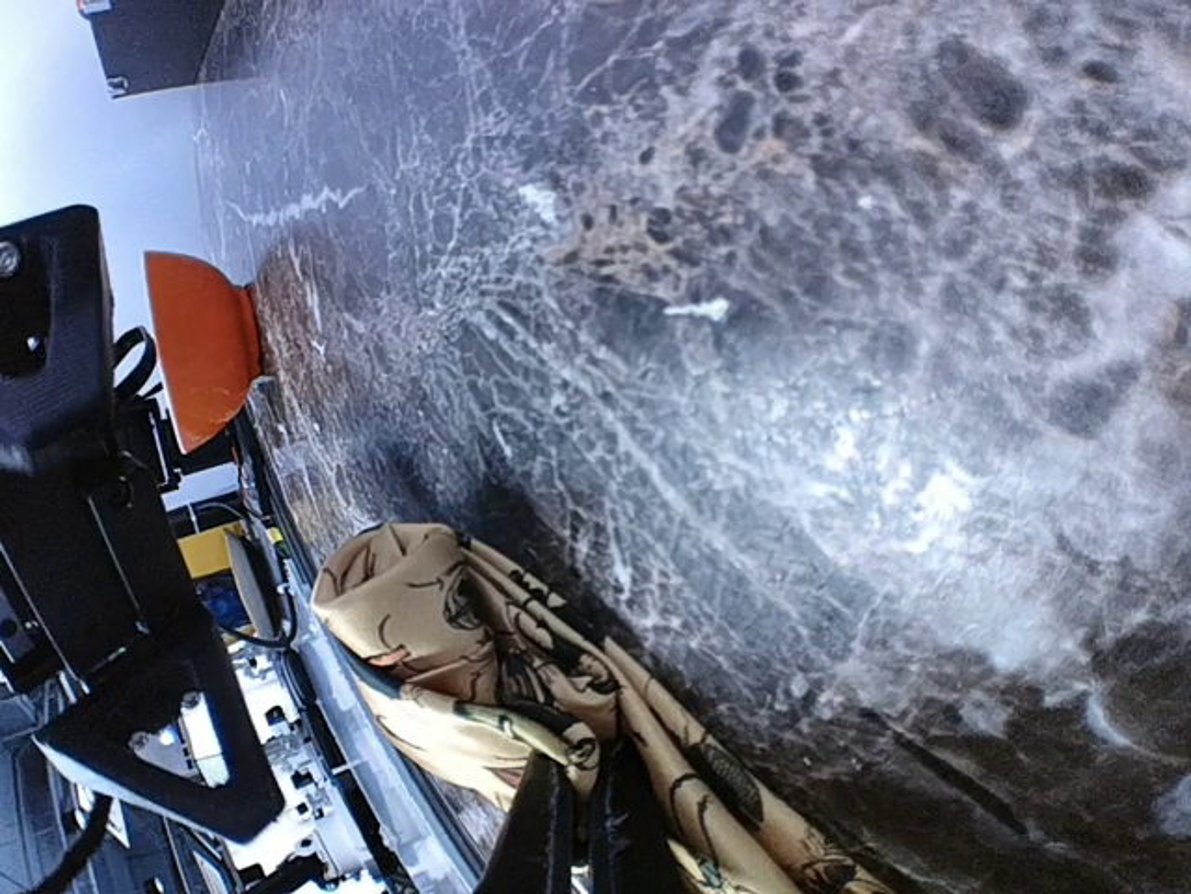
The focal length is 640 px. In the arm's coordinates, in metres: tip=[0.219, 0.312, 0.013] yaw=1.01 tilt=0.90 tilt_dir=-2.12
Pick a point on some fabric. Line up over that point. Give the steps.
Fabric: at (494, 675)
Going straight down, the gripper lands at: (622, 744)
Gap right in the image ~ -0.013 m
Gap up in the image ~ 0.017 m
Image right, in the arm's axes = (cos(yaw), sin(yaw)) = (cos(1.01), sin(1.01)) = (0.532, 0.847)
Image up, in the arm's axes = (-sin(yaw), cos(yaw)) = (-0.847, 0.532)
Move = gap right * image right + gap up * image up = -0.013 * (0.532, 0.847) + 0.017 * (-0.847, 0.532) = (-0.021, -0.002) m
Goal = tip + move = (0.219, 0.312) + (-0.021, -0.002) = (0.198, 0.310) m
Length of the move = sqrt((-0.021)**2 + (-0.002)**2) = 0.021 m
Lined up to begin with (within 0.02 m)? 0.021 >= 0.02, so no
